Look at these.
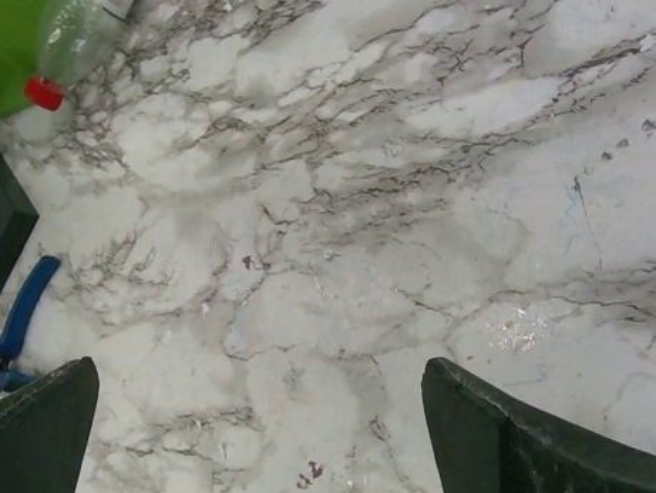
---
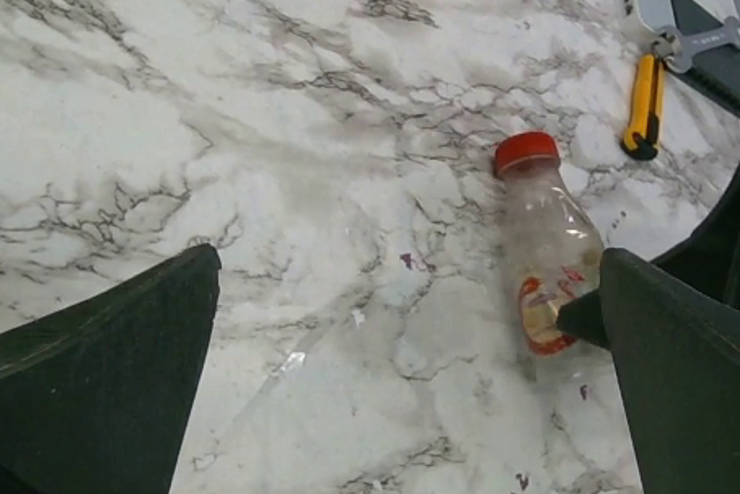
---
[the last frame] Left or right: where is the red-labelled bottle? Right
